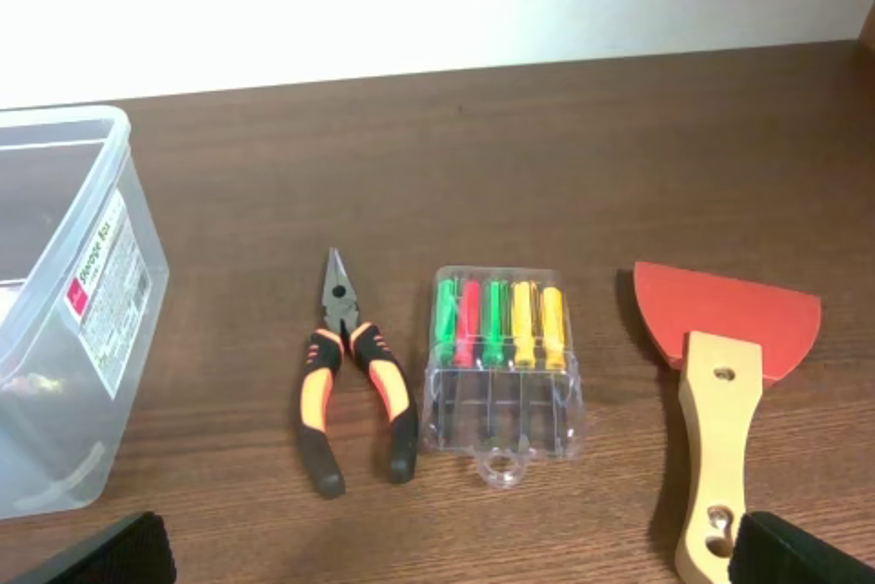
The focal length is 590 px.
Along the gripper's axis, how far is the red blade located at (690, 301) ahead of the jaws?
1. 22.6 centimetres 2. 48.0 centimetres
1
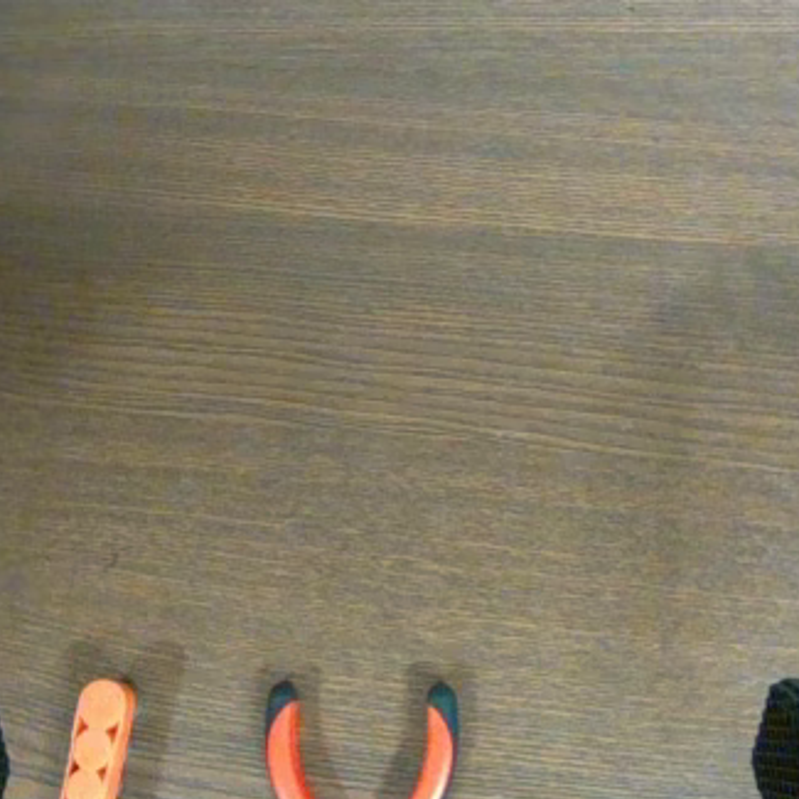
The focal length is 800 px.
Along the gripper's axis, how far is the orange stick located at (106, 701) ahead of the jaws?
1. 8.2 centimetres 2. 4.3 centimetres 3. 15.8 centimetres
3
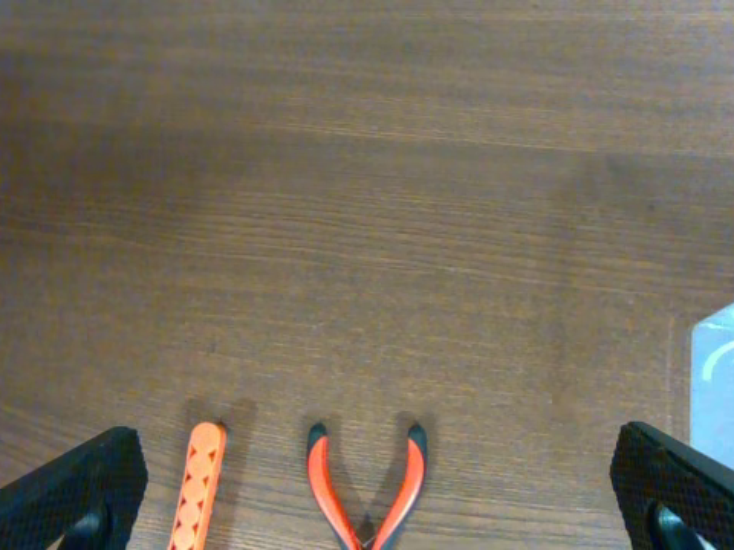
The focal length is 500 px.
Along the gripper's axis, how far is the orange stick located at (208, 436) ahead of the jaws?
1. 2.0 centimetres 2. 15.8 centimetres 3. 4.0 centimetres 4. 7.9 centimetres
2
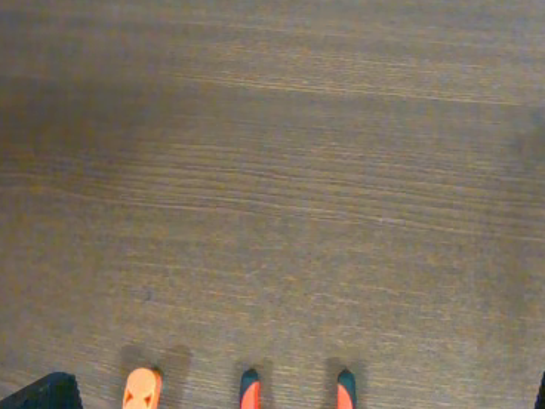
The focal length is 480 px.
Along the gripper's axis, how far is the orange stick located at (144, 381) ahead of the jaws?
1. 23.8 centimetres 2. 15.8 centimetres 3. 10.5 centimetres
2
